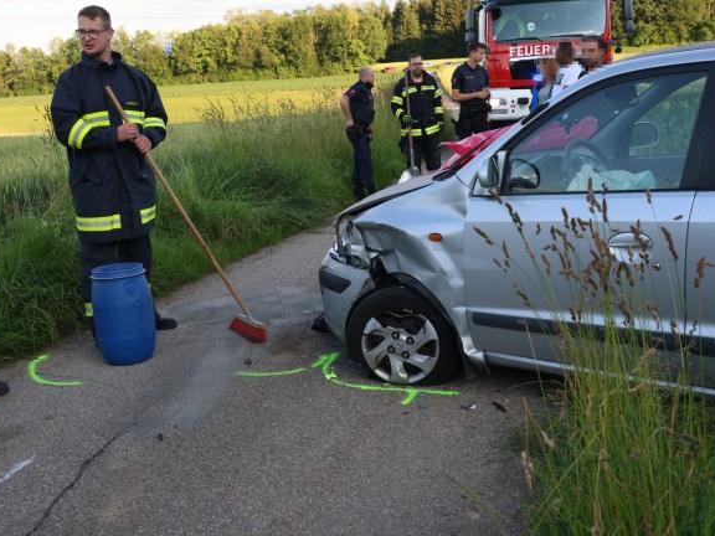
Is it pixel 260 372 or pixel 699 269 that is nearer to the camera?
pixel 699 269

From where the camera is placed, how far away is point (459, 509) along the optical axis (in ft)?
10.4

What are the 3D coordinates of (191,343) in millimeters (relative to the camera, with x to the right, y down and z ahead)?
(-1188, 538, 5652)

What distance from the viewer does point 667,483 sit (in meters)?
2.27

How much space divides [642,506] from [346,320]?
2603 mm

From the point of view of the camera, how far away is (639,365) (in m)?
2.21

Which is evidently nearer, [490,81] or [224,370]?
[224,370]

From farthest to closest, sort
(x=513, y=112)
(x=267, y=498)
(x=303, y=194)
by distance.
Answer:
1. (x=513, y=112)
2. (x=303, y=194)
3. (x=267, y=498)

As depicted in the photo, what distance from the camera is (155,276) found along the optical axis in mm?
7182

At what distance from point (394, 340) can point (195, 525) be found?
1658mm

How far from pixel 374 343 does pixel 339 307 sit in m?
0.31

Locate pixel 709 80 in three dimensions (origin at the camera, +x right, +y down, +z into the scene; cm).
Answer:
(159, -85, 360)

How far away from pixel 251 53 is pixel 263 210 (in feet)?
231

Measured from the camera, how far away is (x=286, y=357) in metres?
5.20

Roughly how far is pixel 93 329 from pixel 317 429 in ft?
7.48

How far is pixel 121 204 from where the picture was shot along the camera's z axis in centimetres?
543

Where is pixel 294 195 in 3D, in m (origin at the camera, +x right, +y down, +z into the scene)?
(-0.84, -0.97, 10.54)

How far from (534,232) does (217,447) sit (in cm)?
186

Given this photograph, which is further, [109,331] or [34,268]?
[34,268]

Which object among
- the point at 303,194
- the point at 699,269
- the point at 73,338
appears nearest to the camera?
the point at 699,269

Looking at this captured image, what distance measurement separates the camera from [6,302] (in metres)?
5.78

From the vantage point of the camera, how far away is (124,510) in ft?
10.9

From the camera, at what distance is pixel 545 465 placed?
3318mm
